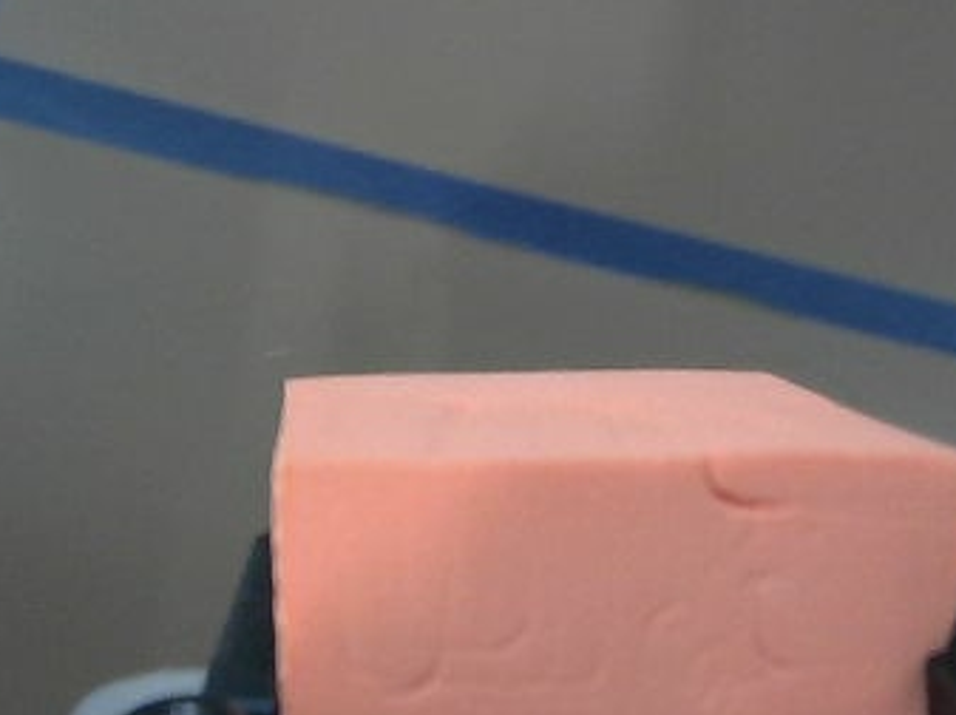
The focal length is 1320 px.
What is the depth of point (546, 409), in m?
0.14
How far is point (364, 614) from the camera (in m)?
0.12
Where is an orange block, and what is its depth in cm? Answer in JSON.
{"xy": [608, 622], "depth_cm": 11.8}
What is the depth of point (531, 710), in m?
0.12
